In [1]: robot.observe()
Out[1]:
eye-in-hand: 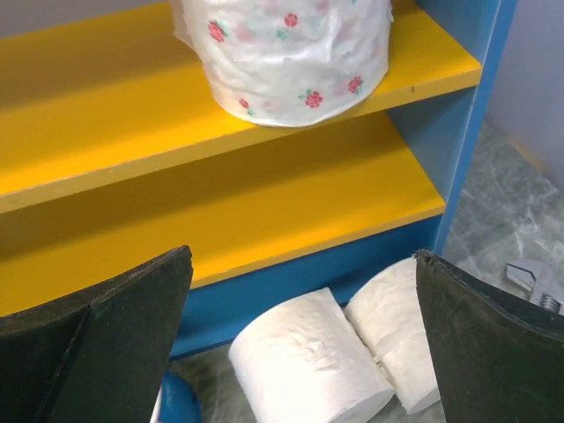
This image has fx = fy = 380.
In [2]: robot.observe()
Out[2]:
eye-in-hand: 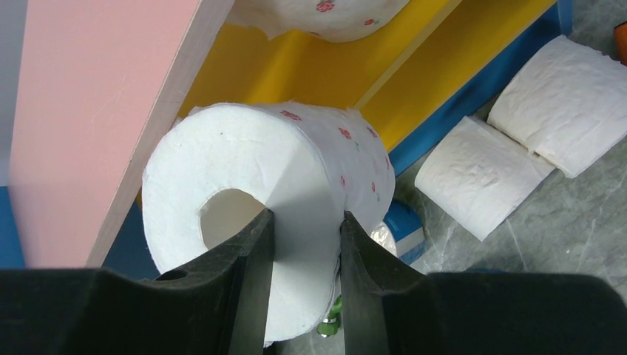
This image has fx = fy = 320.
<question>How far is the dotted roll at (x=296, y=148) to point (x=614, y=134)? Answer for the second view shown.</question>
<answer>Close to 29.5 centimetres.</answer>
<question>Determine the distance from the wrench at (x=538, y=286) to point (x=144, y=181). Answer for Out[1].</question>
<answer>Looks like 43.1 centimetres.</answer>
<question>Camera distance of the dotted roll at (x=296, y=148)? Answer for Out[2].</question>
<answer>12.7 centimetres from the camera.</answer>
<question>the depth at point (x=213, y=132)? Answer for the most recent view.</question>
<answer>Its depth is about 13.5 centimetres.</answer>
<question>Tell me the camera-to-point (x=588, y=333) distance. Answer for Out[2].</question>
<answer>It's roughly 3.0 centimetres from the lens.</answer>
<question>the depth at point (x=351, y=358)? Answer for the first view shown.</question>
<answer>It's about 30.0 centimetres away.</answer>
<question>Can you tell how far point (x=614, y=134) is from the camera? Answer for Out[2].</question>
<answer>About 26.8 centimetres from the camera.</answer>
